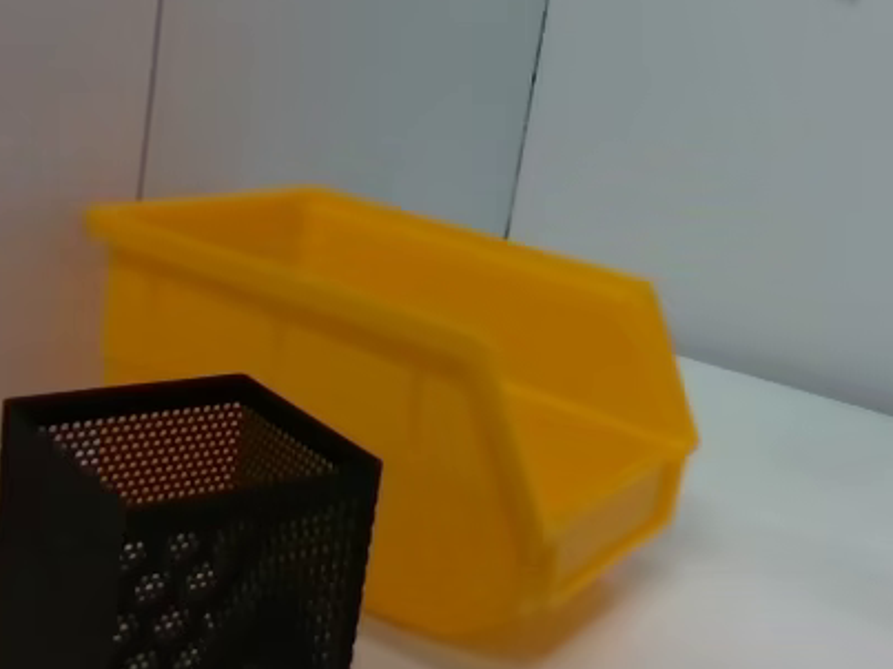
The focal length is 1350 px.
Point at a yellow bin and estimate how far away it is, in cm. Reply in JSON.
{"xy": [413, 404], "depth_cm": 46.2}
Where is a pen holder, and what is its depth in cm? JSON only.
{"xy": [169, 603], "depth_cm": 31.7}
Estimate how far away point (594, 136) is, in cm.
94.1
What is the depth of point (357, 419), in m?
0.476
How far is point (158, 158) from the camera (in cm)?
60.1
